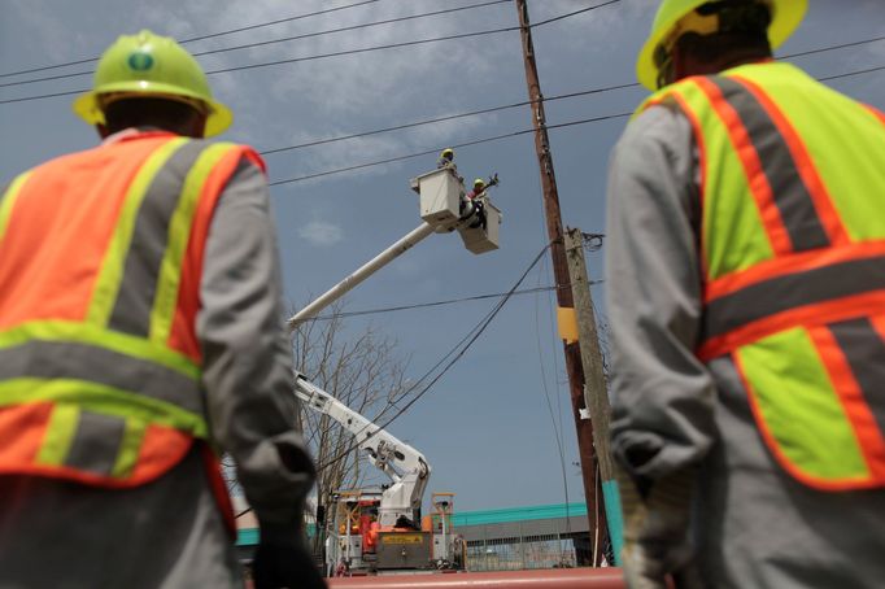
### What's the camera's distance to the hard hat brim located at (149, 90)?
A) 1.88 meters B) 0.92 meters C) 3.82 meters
A

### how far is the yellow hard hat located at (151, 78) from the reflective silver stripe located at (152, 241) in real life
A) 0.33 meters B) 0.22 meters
A

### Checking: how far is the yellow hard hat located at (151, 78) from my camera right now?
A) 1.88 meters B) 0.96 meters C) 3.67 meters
A

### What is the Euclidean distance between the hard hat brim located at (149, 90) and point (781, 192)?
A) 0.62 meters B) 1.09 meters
B

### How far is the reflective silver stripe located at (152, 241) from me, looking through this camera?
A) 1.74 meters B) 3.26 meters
A

